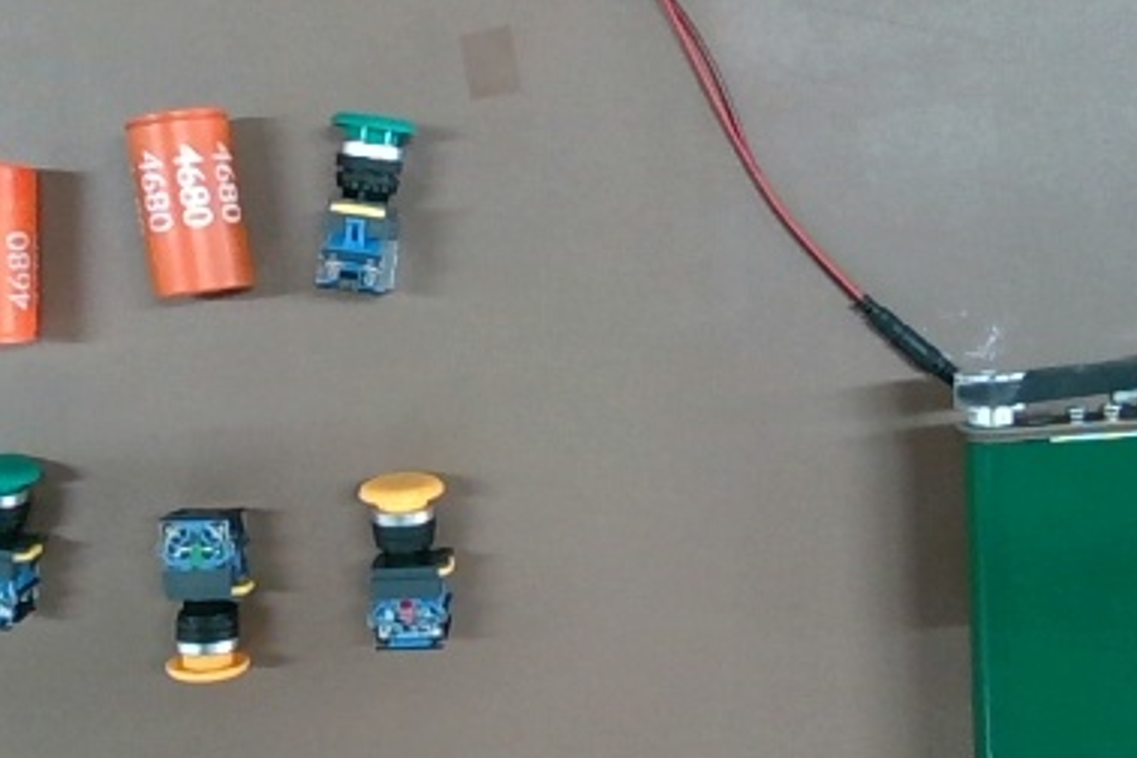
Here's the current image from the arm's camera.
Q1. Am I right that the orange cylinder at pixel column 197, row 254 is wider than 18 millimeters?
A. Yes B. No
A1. A

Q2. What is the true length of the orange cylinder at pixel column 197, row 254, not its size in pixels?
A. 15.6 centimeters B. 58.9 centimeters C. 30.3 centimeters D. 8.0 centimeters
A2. D

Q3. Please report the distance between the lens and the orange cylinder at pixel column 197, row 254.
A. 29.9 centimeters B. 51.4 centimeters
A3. B

